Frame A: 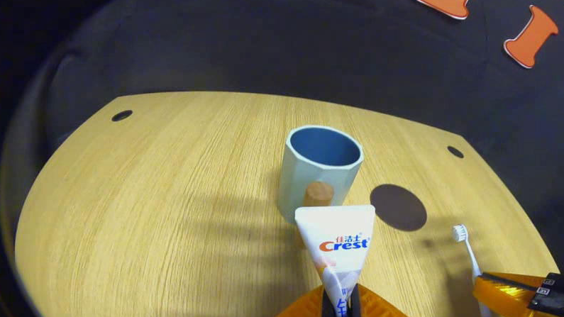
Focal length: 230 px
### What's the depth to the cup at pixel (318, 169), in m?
about 0.192 m

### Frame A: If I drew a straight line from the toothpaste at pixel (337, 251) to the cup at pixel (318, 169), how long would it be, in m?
about 0.091 m

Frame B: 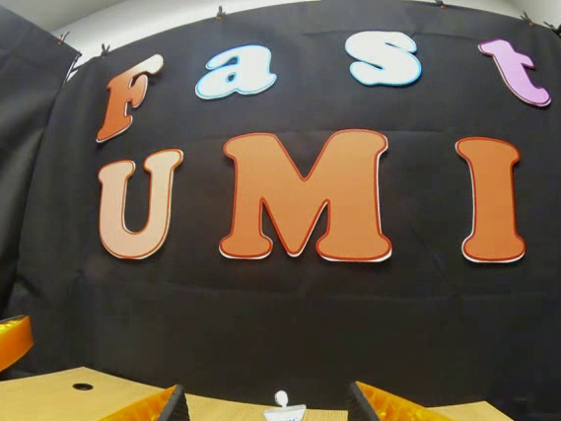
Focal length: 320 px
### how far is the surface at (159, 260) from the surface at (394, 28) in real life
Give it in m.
about 0.978 m

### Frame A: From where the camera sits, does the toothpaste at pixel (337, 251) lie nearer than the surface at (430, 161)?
yes

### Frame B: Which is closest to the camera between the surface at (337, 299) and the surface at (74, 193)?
the surface at (337, 299)

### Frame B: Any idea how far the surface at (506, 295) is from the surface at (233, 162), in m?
about 0.692 m

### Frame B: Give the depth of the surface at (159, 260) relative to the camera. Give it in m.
about 0.723 m

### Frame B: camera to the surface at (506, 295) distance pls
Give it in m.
about 0.513 m

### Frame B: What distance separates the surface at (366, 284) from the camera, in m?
about 0.595 m

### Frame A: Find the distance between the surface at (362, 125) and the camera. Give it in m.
about 0.485 m

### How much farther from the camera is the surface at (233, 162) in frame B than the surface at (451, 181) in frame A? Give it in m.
0.364 m

